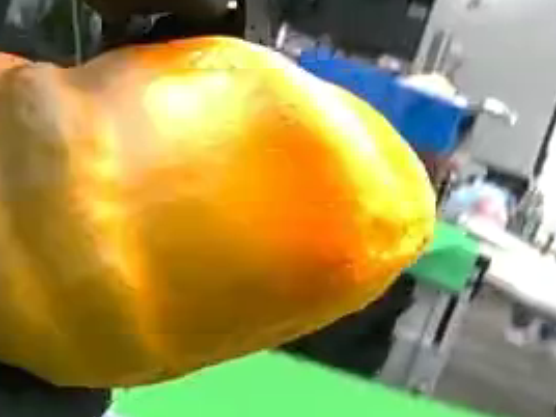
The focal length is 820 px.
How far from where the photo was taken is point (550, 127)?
1394 mm

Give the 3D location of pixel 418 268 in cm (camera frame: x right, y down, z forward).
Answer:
(16.9, 7.3, 106.8)

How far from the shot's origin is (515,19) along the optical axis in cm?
154.2

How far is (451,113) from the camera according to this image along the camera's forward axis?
115.2 cm

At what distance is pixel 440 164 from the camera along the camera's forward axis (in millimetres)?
1224

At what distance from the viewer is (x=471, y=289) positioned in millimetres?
1130

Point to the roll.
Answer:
(115,208)

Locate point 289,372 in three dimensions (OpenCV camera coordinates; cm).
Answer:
(0.6, 11.1, 57.5)

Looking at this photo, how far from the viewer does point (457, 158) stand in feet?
4.341

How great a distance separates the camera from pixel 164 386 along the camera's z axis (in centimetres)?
46.2

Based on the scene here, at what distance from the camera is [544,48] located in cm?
144.5
